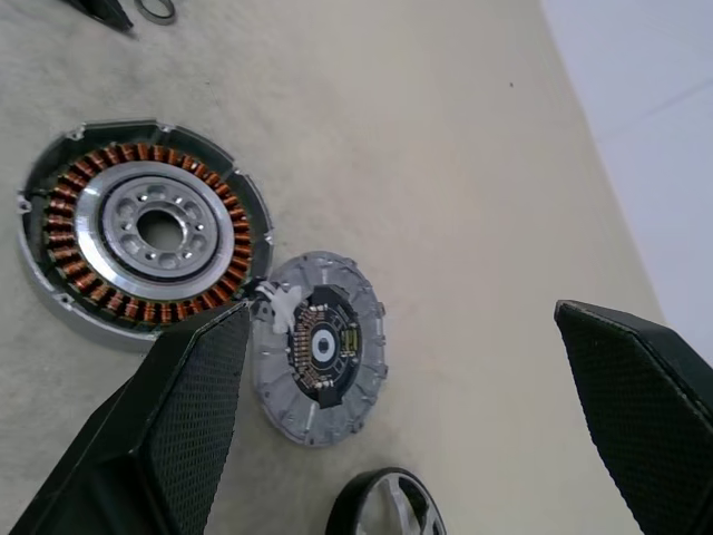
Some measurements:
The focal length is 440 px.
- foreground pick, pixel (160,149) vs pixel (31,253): Pixel (31,253)
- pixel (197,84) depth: 223 mm
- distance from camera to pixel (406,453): 235 mm
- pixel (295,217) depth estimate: 234 mm
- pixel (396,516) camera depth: 200 mm
